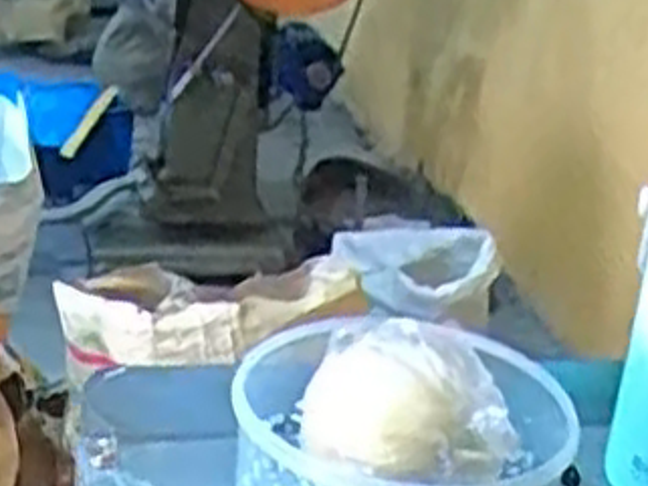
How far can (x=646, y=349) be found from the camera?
638 millimetres

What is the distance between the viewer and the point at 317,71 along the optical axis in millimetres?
2893

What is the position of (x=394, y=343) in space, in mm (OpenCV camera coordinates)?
(30, 42, 559)

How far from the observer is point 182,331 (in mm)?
1329

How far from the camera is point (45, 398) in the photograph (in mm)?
1580

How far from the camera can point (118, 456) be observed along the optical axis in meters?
0.651

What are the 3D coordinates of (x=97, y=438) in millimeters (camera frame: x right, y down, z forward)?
(-109, 95, 645)

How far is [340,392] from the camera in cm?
56.2

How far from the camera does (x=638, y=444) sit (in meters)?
0.643

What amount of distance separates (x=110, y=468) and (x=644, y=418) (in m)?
0.259

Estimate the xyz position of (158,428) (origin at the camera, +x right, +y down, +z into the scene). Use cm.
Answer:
(-8.2, 9.2, 66.1)

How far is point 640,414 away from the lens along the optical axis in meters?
0.645

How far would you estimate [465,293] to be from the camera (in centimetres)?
230.4
